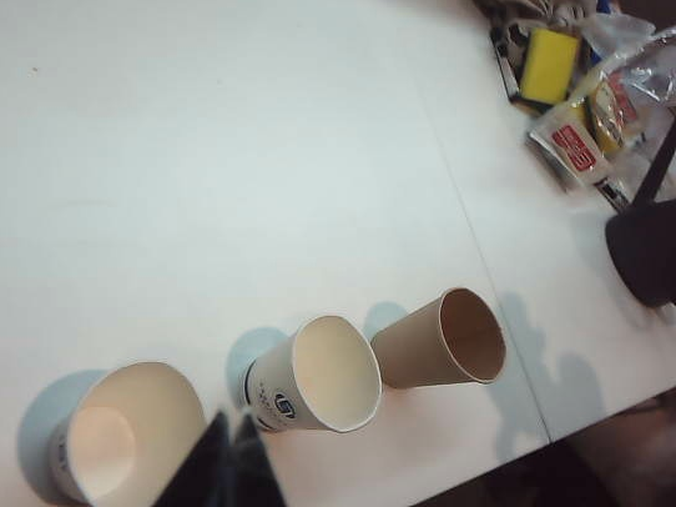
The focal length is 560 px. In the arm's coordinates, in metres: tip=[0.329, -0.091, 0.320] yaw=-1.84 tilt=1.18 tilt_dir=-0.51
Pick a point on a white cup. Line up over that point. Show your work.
White cup: pixel (129, 435)
Going straight down, the gripper lands: below the image
Offset right in the image ≈ 0.062 m
Offset up in the image ≈ 0.064 m
Image right, in the arm's axes = (cos(yaw), sin(yaw)) = (cos(-1.84), sin(-1.84)) = (-0.266, -0.964)
Image up, in the arm's axes = (-sin(yaw), cos(yaw)) = (0.964, -0.266)
Move = offset right · image right + offset up · image up = 0.062 · (-0.266, -0.964) + 0.064 · (0.964, -0.266) = (0.045, -0.077) m
Target = tip + move = (0.329, -0.091) + (0.045, -0.077) = (0.374, -0.168) m
Distance to move = √(0.045² + (-0.077)²) = 0.089 m
Already lined up (within 0.02 m)? 0.089 ≥ 0.02, so no
